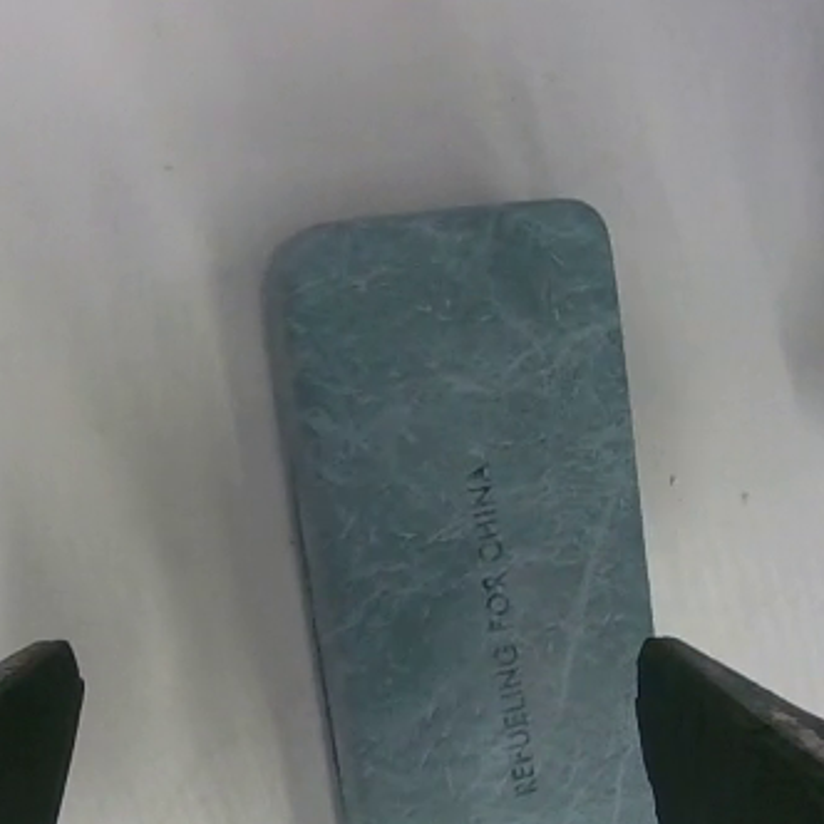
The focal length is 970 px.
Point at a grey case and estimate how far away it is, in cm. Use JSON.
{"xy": [447, 341], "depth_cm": 17.7}
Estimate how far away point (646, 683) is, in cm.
14.3
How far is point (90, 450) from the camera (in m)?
0.197
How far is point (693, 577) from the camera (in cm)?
23.3
